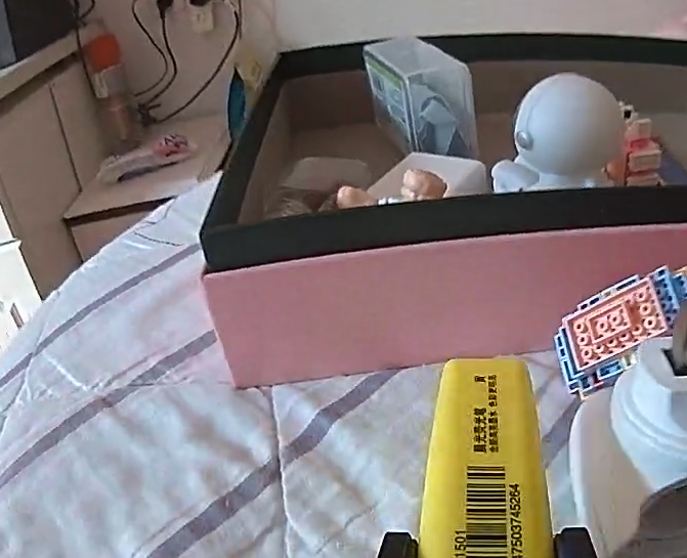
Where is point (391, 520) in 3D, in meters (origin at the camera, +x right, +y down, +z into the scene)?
(0.011, 0.063, 0.156)

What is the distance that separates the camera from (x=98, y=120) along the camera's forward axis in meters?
1.270

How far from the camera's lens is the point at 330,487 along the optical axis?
0.168 m

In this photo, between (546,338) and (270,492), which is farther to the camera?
(546,338)

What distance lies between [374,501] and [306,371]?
0.059 m

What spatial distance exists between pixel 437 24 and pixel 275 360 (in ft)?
4.109

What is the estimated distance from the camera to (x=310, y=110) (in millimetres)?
391

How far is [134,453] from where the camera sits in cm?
18.9

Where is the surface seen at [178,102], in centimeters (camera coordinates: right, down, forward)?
(-38.4, -40.4, 137.1)

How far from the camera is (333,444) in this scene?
0.182m

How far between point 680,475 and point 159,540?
0.442 feet

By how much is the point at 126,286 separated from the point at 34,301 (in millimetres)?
890

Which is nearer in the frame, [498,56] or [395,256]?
[395,256]

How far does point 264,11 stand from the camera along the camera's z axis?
1288 millimetres

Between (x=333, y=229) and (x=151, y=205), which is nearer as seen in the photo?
(x=333, y=229)

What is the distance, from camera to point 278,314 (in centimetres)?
19.8

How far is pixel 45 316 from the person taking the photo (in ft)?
0.892

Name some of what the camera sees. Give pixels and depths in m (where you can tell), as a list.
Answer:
- pink box (575,296)
- white plug adapter (682,454): 0.111 m
- yellow highlighter (482,505): 0.109 m
